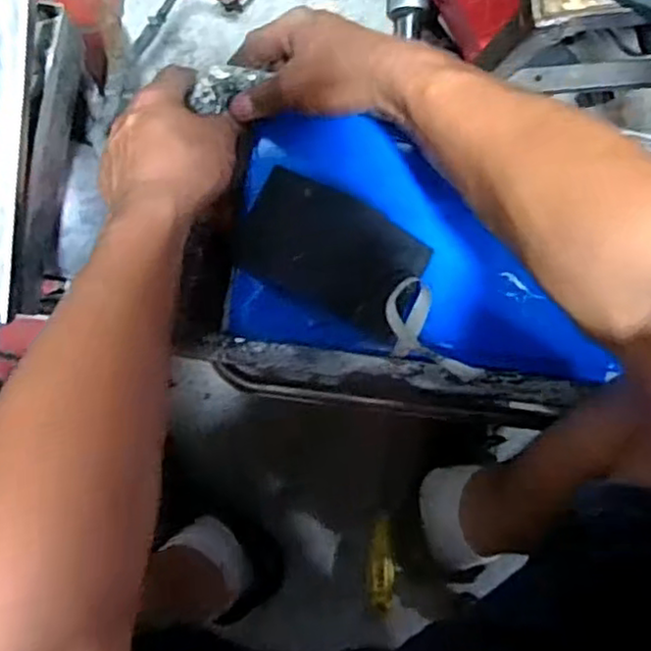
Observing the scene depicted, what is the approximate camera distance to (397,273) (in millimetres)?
494

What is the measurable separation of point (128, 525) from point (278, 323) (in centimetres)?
23.6

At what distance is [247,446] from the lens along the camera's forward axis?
0.796 meters

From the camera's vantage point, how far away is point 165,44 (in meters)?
0.731

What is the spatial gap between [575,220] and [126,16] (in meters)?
0.615

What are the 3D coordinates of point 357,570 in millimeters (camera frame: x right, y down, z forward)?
(37, 265, 786)

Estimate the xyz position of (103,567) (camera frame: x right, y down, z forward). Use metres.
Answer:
(-0.082, 0.088, 0.265)

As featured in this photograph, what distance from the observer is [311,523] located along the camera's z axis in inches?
31.41

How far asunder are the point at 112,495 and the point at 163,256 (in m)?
0.137

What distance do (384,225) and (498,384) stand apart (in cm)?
14.4

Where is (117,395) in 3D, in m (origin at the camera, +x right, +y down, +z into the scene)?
(-0.088, 0.028, 0.294)

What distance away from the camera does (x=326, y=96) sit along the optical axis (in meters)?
0.431

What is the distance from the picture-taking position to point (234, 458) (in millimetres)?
796

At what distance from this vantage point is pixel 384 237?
19.19 inches

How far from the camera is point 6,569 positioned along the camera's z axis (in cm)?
24.1

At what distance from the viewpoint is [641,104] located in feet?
2.513

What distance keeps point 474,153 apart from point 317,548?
567 millimetres
